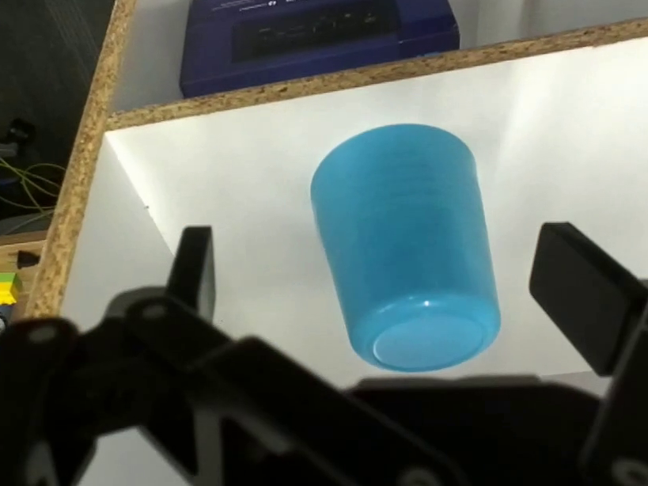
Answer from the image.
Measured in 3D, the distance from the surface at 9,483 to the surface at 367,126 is 20.4 centimeters.
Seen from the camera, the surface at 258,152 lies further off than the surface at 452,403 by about 16.4 centimeters.
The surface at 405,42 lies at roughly 37.5 centimeters from the camera.
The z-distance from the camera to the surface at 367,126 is 25.1 centimeters.
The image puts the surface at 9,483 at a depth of 7.2 centimeters.
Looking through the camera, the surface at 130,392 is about 10.3 centimeters away.
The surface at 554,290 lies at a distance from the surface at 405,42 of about 26.1 centimeters.
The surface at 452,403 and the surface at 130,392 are 5.6 centimeters apart.
